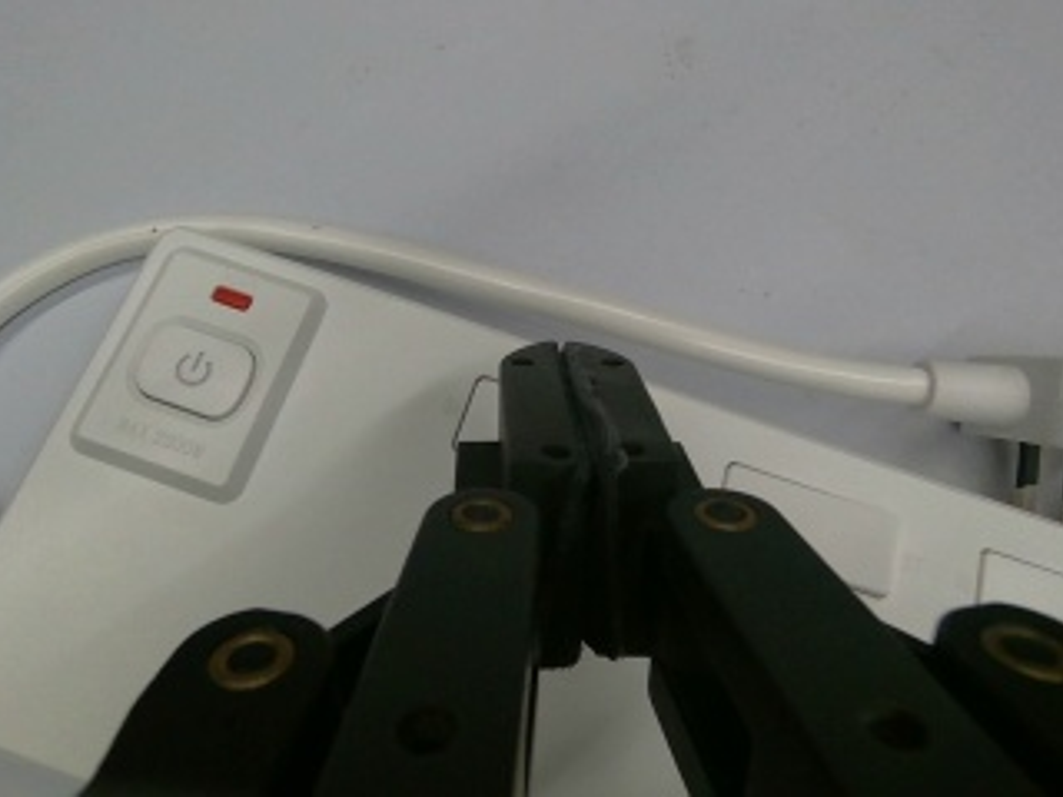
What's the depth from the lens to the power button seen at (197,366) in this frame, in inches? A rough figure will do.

5 in

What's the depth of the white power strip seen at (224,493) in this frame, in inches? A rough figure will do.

4 in

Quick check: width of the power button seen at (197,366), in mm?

13 mm

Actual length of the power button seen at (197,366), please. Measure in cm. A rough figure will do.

2 cm

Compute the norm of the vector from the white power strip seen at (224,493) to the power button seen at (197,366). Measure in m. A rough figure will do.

0.02 m

